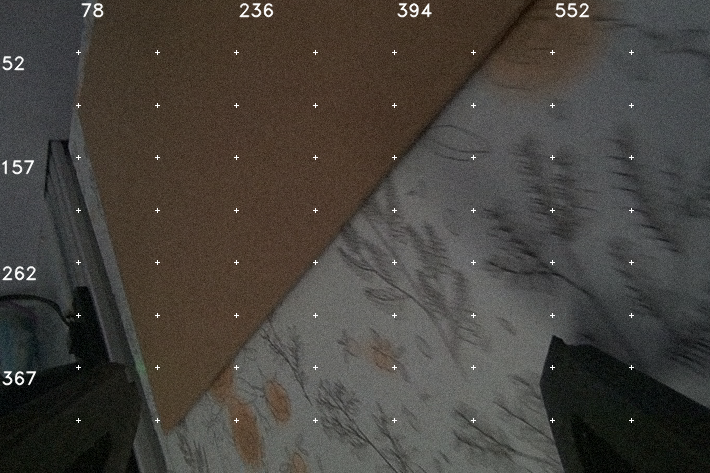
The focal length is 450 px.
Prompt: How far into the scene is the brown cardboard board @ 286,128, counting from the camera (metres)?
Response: 0.166 meters

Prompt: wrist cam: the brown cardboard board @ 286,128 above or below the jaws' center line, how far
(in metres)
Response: up: 0.033 meters

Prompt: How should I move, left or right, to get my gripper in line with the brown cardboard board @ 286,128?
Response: left

